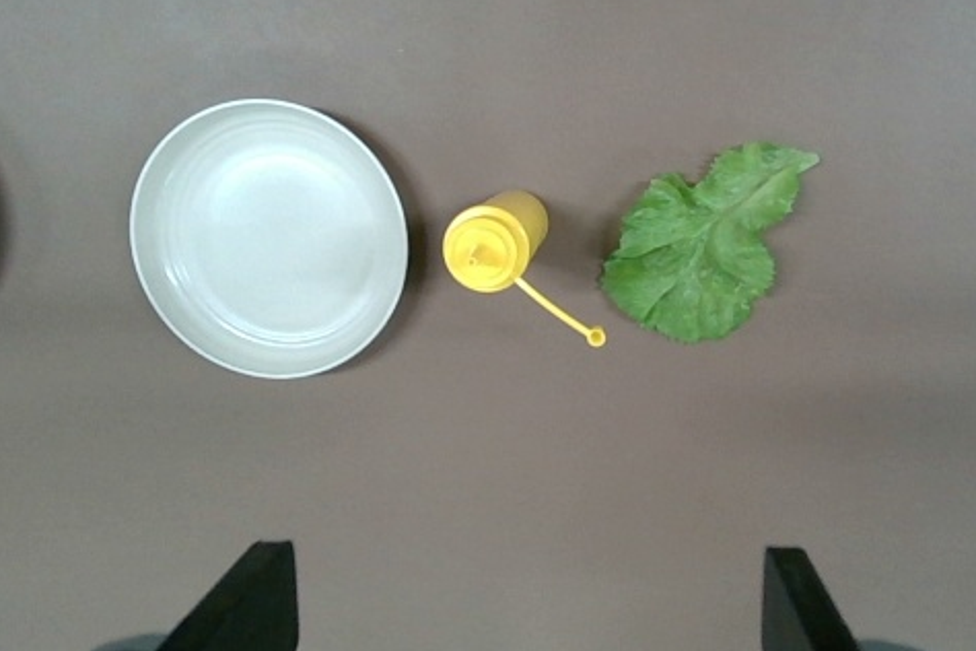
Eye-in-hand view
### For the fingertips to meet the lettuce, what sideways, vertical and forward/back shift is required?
Right: 3.7 in / up: 1.4 in / forward: 16.1 in.

